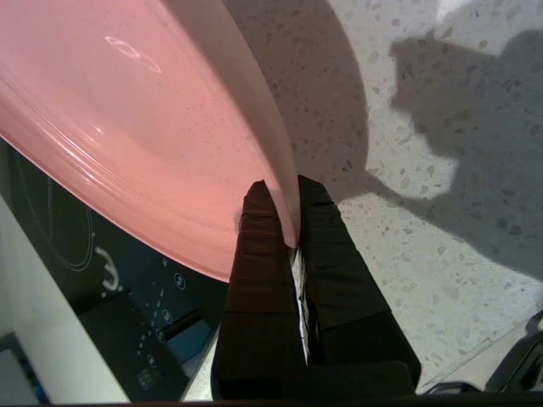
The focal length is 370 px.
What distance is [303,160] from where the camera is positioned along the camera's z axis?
17.0cm

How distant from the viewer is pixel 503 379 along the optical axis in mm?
139

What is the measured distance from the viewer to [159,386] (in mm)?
327

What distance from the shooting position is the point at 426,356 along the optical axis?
0.512 ft

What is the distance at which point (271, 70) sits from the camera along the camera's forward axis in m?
0.17

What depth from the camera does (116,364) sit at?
387 millimetres
